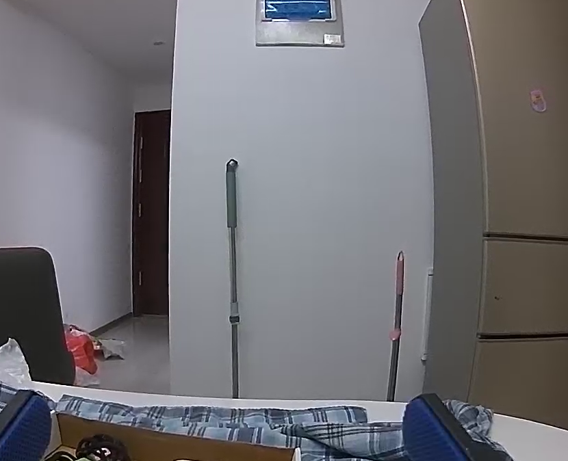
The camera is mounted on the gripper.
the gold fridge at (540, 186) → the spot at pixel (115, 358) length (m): 2.86
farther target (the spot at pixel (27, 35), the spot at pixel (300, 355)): spot at pixel (27, 35)
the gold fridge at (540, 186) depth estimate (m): 0.93
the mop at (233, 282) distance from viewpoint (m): 1.45
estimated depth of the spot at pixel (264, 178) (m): 1.47
